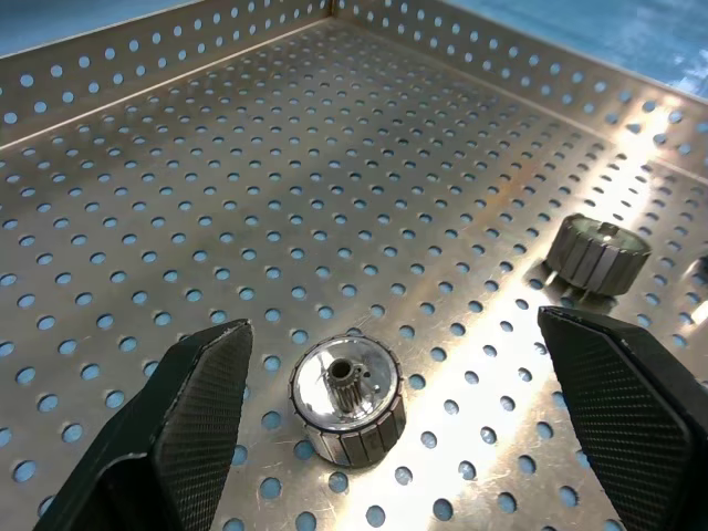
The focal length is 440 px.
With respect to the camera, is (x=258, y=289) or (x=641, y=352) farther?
(x=258, y=289)

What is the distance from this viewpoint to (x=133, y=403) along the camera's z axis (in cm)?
6.7

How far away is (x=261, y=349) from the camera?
0.591 feet

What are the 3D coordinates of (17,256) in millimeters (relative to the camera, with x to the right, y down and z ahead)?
(-152, -6, 196)

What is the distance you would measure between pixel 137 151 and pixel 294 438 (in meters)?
0.185

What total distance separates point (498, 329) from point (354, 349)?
0.079 meters

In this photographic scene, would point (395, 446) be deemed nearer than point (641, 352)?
No

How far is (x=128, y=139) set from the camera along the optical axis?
0.250 meters

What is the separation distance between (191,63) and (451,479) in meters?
0.299

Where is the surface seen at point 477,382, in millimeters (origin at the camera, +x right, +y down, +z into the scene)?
(51, 47, 181)

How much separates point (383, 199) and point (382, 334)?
0.273 ft

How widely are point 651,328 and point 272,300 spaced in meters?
0.175

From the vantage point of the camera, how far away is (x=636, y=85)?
0.277 metres

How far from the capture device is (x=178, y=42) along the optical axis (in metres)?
0.293

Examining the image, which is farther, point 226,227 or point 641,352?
point 226,227

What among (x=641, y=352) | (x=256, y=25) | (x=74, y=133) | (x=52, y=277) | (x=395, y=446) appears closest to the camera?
(x=641, y=352)

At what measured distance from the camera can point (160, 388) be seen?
7.0 cm

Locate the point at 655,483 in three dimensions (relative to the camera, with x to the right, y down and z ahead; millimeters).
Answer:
(45, 32, 65)

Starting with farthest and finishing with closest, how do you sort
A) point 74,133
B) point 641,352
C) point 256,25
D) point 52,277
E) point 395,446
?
point 256,25 → point 74,133 → point 52,277 → point 395,446 → point 641,352

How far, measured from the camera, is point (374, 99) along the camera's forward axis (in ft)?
0.979

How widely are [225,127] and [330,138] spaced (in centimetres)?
6.4

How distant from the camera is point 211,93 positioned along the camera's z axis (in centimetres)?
28.6

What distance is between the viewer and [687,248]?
237 millimetres
